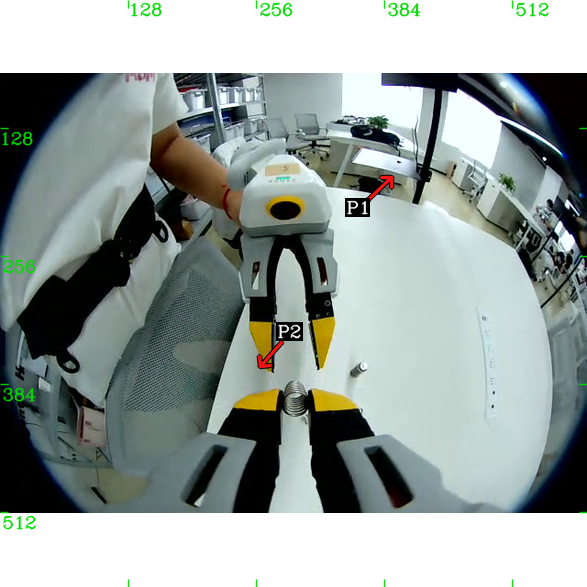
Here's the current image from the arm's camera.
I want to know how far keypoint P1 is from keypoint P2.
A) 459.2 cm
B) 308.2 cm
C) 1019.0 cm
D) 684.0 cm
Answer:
B
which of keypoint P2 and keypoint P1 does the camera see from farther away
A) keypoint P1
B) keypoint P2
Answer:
A
